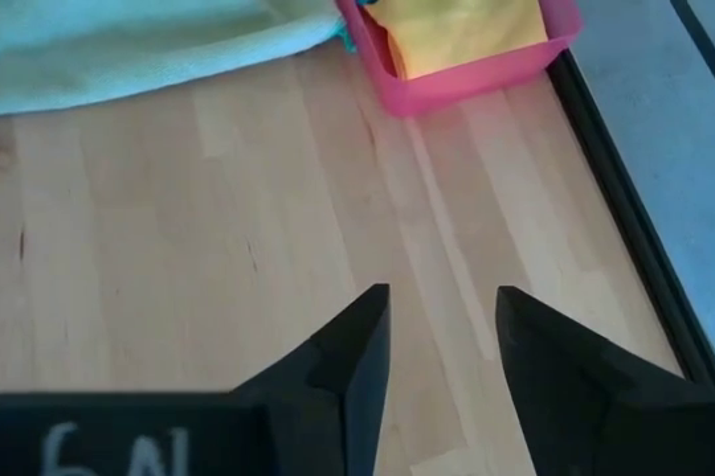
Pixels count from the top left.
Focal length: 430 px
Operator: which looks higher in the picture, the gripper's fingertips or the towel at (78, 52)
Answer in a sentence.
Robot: In the picture, the towel at (78, 52) appears higher than the gripper's fingertips.
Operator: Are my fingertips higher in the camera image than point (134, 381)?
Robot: Yes.
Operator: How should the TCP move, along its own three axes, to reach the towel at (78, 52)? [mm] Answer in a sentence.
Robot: In the tool frame, the towel at (78, 52) is offset from the fingertips by 290 mm left, 76 mm up and 297 mm forward.
